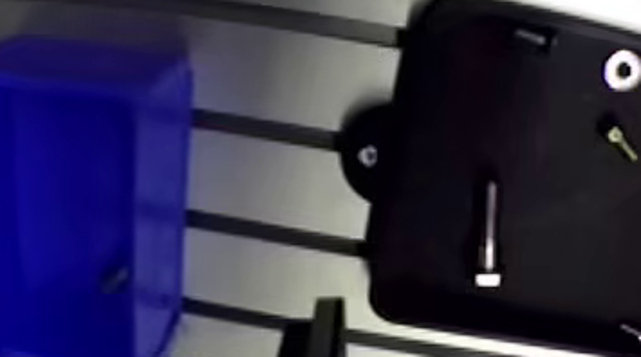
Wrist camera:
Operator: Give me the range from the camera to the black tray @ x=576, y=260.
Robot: I'd say 0.304 m.
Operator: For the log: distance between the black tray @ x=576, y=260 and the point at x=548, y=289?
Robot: It comes to 0.020 m.
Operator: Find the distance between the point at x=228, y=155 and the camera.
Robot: 0.311 m from the camera.
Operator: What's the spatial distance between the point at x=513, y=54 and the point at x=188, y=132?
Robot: It comes to 0.143 m.
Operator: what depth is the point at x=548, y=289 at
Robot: Estimated at 0.312 m.
